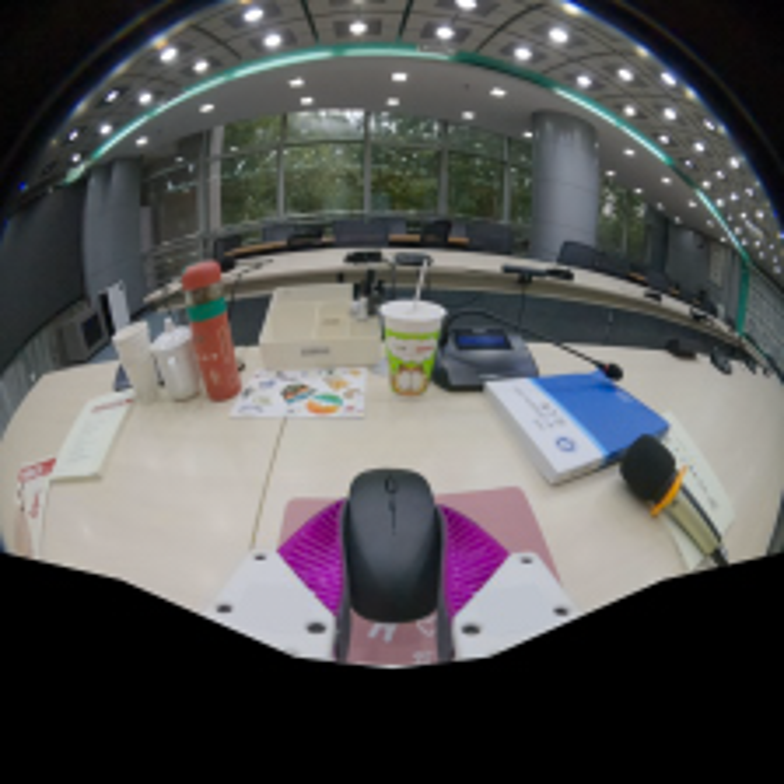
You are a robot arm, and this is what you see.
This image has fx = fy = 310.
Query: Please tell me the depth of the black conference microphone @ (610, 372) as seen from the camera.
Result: 46.0 centimetres
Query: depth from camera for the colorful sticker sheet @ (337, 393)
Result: 47.7 centimetres
